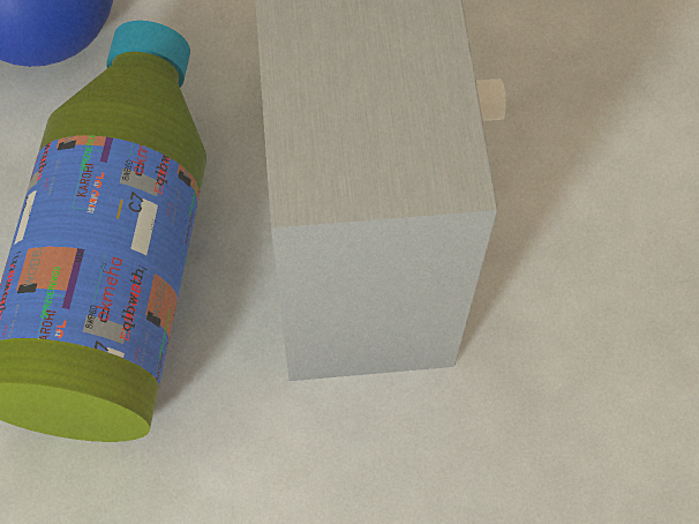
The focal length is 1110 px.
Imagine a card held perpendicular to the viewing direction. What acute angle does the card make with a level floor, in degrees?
about 25°
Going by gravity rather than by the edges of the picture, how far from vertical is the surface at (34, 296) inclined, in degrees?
about 71°
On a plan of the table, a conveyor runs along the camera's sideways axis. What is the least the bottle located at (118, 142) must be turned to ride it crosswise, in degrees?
about 6°
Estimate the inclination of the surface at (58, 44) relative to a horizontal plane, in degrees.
about 87°
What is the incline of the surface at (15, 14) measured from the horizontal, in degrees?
about 63°
